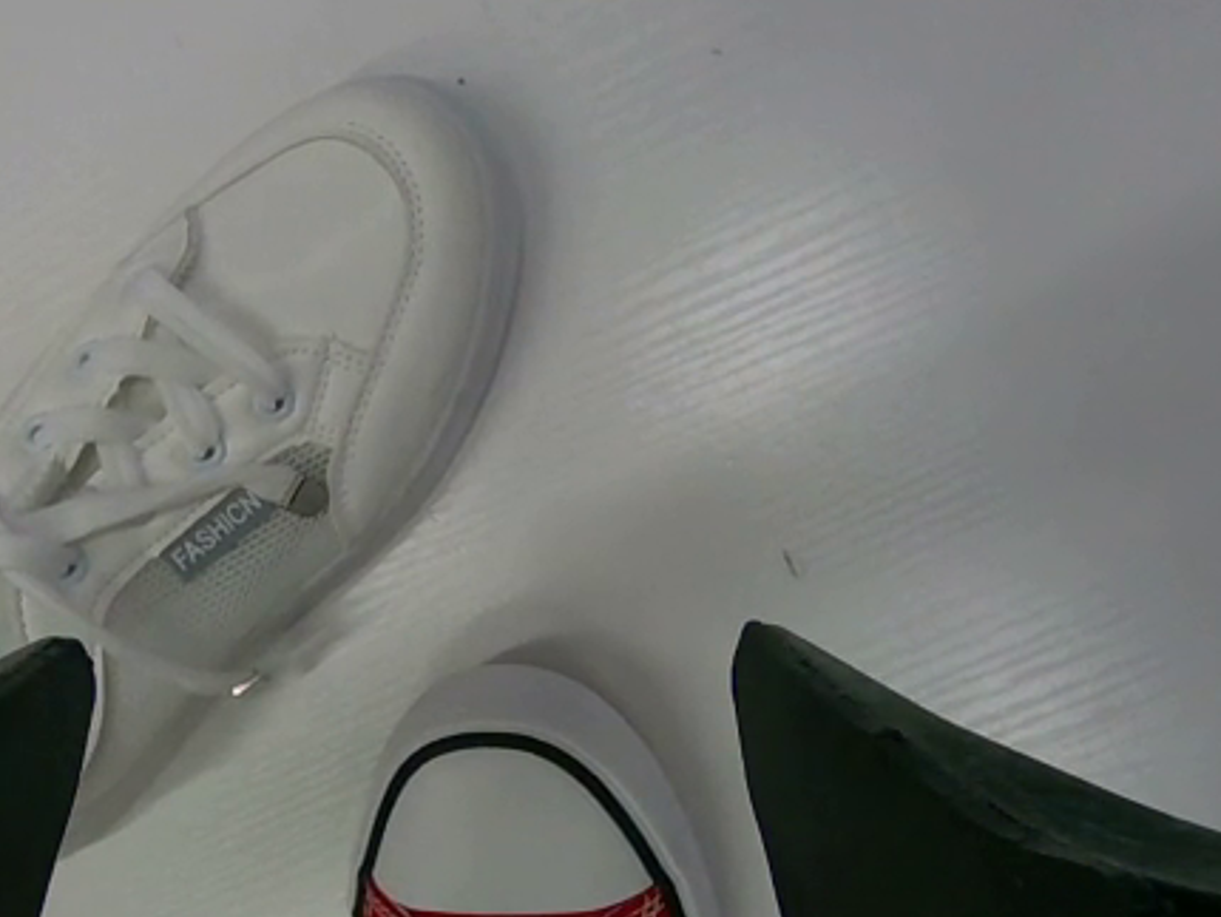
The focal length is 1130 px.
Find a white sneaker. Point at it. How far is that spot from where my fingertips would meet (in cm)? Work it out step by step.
Where the fingertips would meet: pixel (408, 656), depth ≈ 14.9 cm
White sneaker: pixel (262, 390), depth ≈ 24.9 cm
Ahead = object depth − fingertip depth = 24.9 − 14.9 = 10.0 cm
Right of the fingertips ≈ -3.6 cm
Down from the fingertips ≈ -4.6 cm
Straight-line distance = √(ahead² + right² + down²) = √(10.0² + (-3.6)² + (-4.6)²) = 11.6 cm
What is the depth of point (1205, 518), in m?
0.258
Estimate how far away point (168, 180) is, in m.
0.306
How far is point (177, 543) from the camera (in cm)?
25.3
